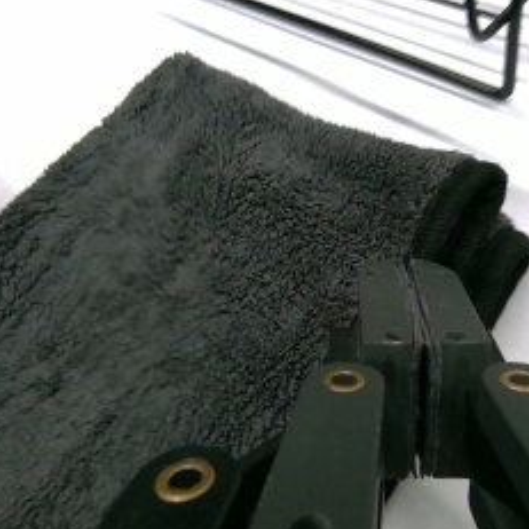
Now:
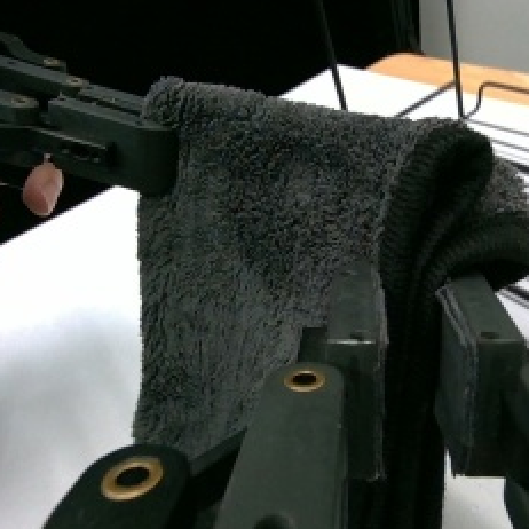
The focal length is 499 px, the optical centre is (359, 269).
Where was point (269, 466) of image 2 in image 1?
on the gripper
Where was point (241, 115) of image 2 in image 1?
moved
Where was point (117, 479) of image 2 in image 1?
on the gripper
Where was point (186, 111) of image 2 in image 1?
moved
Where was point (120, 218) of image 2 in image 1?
out of view
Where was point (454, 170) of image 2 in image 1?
moved
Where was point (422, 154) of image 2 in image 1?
moved
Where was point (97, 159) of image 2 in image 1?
moved
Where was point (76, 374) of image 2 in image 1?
out of view
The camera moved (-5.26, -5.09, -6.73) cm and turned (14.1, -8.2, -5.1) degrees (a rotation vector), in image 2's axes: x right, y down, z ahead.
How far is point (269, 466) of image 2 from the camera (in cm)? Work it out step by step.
Match in image 1: it moves with the camera, so can't triangulate
Depth ≈ 5.2 cm
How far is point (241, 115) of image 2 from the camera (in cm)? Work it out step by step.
Match in image 1: it moved, so can't triangulate
Depth ≈ 15.3 cm
